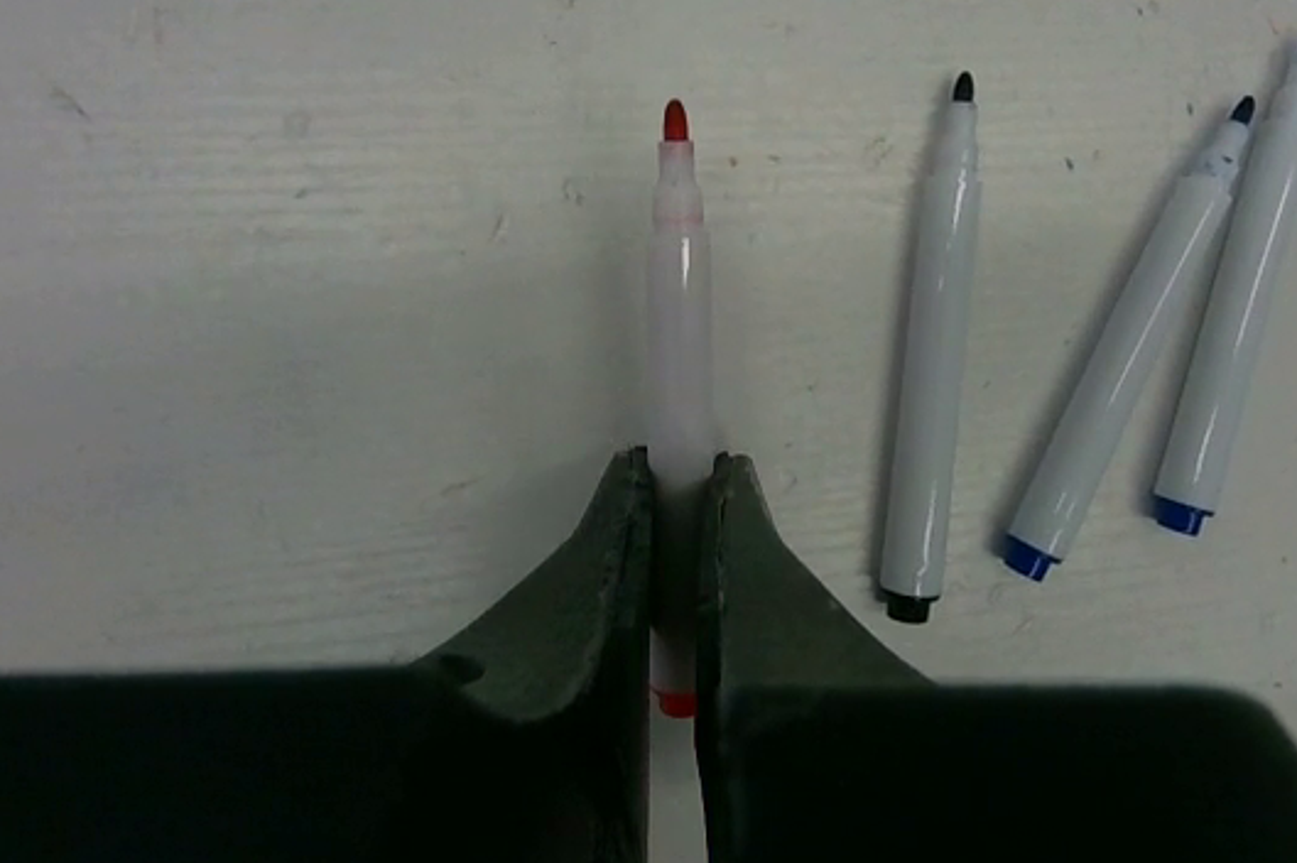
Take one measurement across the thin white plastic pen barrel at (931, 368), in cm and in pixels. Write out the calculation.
True size ≈ 8.8 cm
Opposite edges: (906, 621), (962, 75)
Size in pixels = √((962 − 906)² + (621 − 75)²) = 549 px
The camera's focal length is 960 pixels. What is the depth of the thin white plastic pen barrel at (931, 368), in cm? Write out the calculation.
Distance = focal length × true size / size in pixels = 960 × 8.8 / 549 = 15.4 cm
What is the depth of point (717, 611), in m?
0.087
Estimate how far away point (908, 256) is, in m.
0.156
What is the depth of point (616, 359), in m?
0.151
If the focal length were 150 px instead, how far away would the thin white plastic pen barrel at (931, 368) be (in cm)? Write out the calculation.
Distance = focal length × true size / size in pixels = 150 × 8.8 / 549 = 2.4 cm
